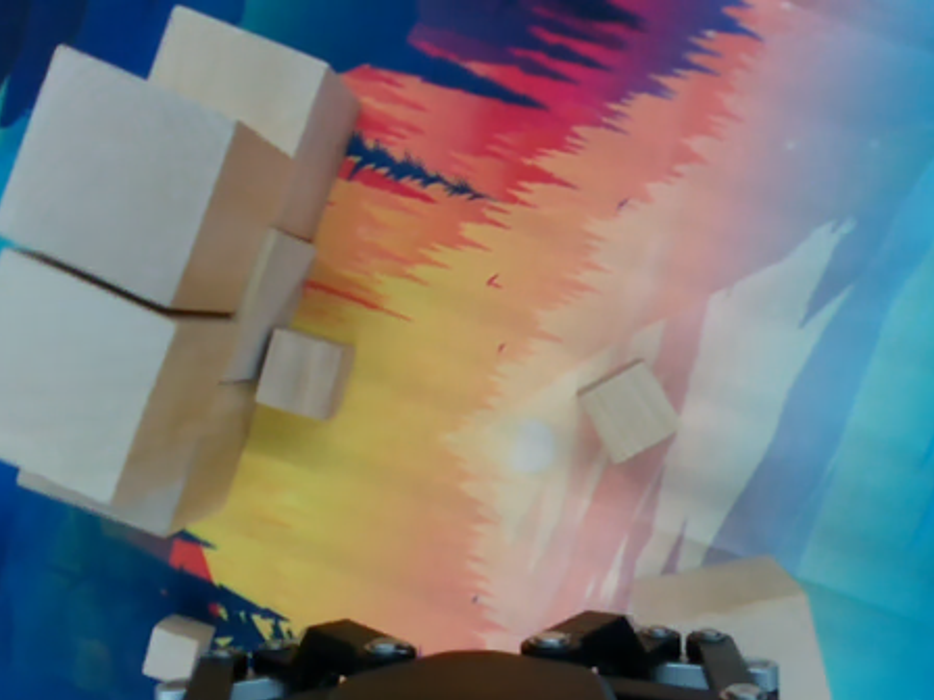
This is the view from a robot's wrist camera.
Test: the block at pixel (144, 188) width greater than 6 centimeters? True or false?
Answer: true
